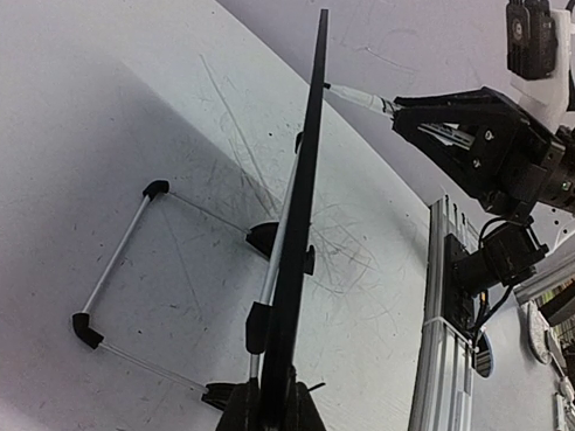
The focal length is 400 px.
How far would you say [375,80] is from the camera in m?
0.644

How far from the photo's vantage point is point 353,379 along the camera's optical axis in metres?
0.367

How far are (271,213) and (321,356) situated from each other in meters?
0.155

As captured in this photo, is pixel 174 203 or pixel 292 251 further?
pixel 174 203

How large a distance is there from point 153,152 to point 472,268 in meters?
0.472

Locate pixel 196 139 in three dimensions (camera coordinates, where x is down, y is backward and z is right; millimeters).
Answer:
(-78, -400, -94)

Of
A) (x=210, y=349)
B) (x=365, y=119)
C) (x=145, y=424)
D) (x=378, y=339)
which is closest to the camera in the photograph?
(x=145, y=424)

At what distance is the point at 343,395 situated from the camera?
34.6 cm

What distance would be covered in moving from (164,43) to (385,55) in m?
0.364

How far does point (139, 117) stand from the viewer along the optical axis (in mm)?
362

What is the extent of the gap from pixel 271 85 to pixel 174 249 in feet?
1.119

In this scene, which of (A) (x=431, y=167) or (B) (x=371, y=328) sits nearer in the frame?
(B) (x=371, y=328)

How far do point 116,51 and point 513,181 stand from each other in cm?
40.5

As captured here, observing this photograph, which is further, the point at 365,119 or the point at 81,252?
the point at 365,119

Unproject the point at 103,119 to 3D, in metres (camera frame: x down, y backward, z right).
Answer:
(-0.087, -0.331, -0.169)

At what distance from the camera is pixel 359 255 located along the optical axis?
48.2 cm

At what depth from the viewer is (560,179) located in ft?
0.791

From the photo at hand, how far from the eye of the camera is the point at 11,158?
250mm

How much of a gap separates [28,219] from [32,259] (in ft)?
0.103

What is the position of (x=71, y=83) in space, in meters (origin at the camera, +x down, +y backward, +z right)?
(-0.123, -0.325, -0.204)

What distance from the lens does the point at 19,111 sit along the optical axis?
0.893 feet

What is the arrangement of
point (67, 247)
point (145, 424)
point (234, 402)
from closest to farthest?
point (234, 402) < point (145, 424) < point (67, 247)

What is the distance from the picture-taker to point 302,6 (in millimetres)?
611
